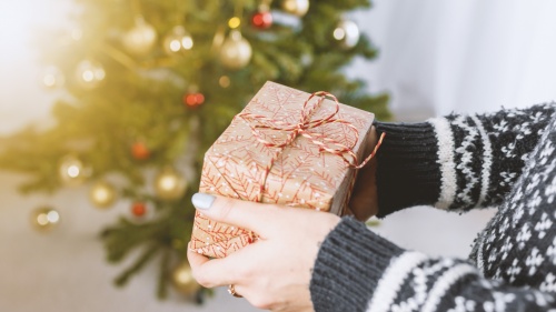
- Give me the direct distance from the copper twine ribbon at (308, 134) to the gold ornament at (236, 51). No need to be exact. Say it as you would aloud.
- Fifty-three centimetres.
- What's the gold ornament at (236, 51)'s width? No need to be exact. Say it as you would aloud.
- Five centimetres.
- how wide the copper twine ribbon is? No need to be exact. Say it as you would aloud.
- Thirteen centimetres.
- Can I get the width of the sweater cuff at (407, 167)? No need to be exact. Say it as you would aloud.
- Eight centimetres.
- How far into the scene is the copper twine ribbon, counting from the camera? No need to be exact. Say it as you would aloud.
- Eighty-one centimetres.
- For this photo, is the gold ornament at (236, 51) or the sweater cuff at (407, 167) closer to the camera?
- The sweater cuff.
